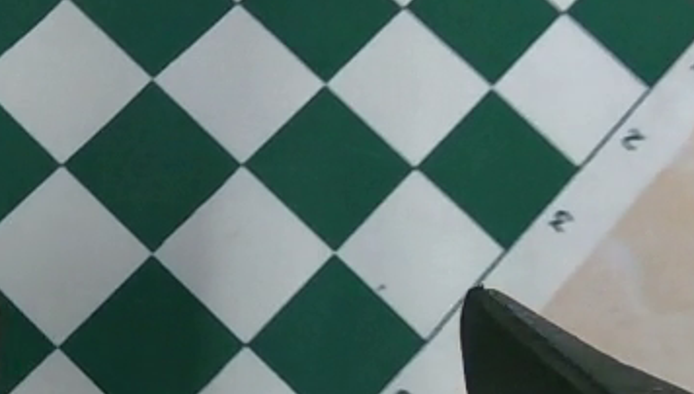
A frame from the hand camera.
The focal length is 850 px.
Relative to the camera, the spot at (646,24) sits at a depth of 28.9 cm.
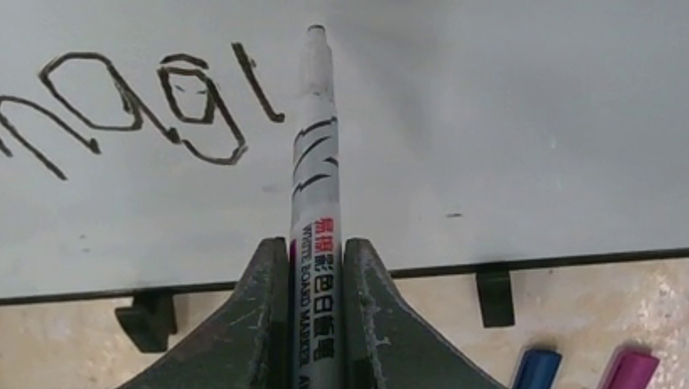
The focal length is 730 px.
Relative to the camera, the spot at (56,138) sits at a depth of 24.0 cm.
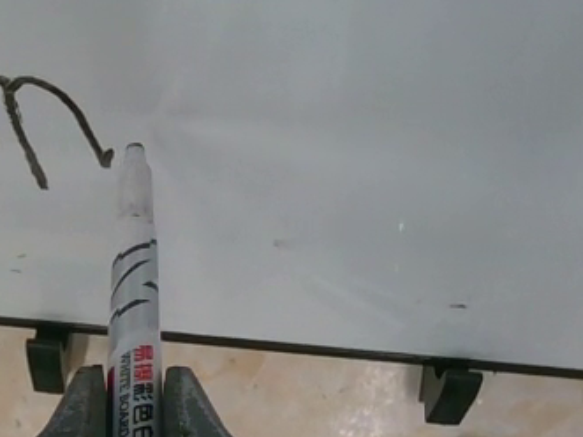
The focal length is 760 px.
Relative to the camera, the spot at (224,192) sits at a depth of 21.9 cm.
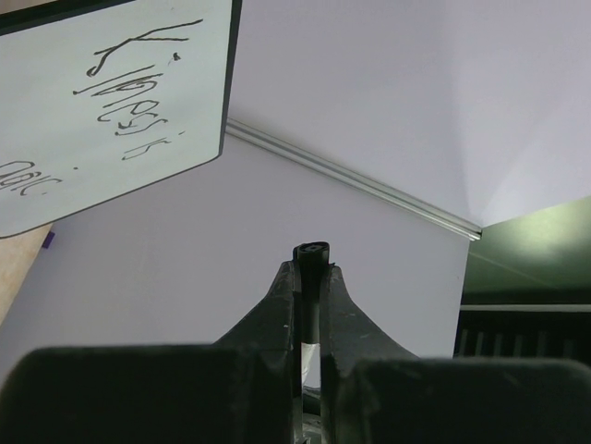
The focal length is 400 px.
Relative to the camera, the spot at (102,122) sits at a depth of 28.9 cm.
